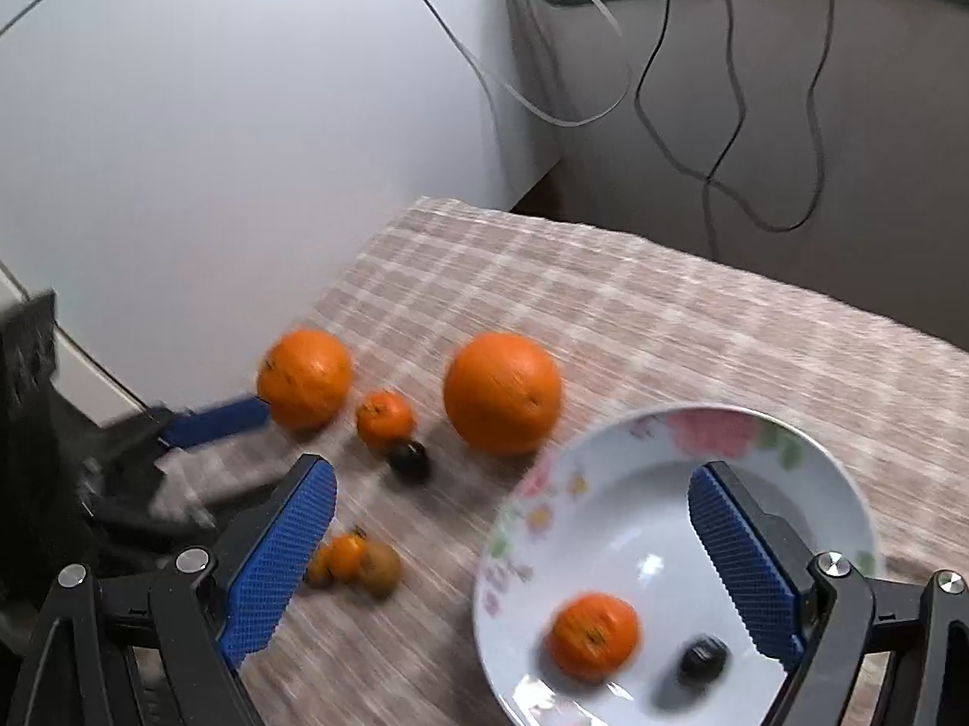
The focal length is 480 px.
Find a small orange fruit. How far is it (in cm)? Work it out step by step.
Location: (383, 418)
Edges: (357, 431), (410, 405)
Size in the image = sqrt((410 - 357)**2 + (431 - 405)**2) = 59 px
Actual size ~ 3.7 cm
Distance = focal length * actual size / size in the image = 480 * 3.7 / 59 = 30.1 cm
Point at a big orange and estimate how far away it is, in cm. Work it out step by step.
Location: (503, 383)
Edges: (502, 332), (502, 455)
Size in the image = 455 - 332 = 123 px
Actual size ~ 6.3 cm
Distance = focal length * actual size / size in the image = 480 * 6.3 / 123 = 24.6 cm
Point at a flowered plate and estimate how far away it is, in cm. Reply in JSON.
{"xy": [598, 516], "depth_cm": 21.4}
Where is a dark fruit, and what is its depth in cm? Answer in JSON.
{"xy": [705, 659], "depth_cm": 14.7}
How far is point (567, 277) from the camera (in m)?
0.343
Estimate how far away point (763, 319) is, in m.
0.268
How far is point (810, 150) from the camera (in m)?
0.420
